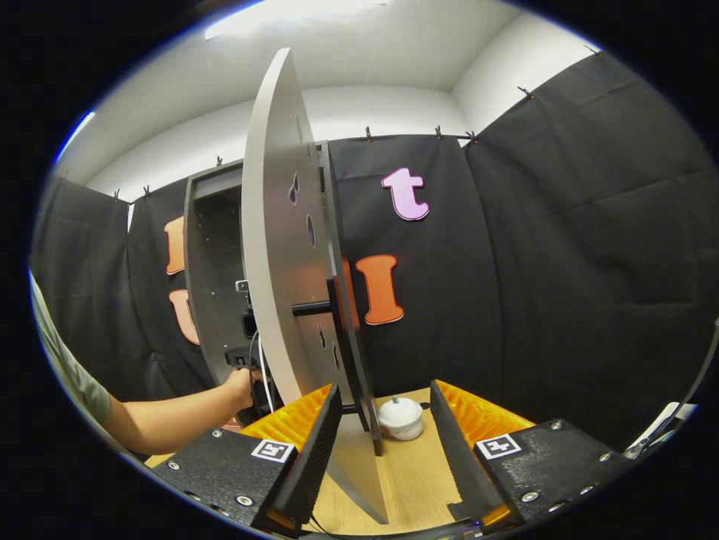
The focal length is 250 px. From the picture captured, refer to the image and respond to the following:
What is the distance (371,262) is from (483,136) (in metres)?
0.908

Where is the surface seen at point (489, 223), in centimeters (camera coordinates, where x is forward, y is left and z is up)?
(97.4, -59.1, 24.6)

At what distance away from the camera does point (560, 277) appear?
67.0cm

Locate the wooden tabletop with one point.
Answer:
(417, 480)

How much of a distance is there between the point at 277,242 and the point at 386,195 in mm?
866

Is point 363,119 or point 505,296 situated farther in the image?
point 363,119

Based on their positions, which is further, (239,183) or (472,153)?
(472,153)

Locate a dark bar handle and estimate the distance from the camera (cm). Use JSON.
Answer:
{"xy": [311, 307], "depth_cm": 15.8}

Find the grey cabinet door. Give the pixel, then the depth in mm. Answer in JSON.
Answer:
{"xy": [282, 263], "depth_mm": 158}

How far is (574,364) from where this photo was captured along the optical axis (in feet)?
1.896

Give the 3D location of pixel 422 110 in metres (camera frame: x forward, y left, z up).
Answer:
(1.348, -0.415, 1.315)

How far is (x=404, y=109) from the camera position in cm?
134.0

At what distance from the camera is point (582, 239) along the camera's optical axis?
0.564 metres

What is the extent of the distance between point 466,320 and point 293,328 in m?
0.917

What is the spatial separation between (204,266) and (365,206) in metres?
0.643

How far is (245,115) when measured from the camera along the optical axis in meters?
1.290

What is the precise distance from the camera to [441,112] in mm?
1354

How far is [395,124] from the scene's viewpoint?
1.306m

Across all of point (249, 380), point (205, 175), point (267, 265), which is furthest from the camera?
point (205, 175)

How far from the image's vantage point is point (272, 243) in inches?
5.54
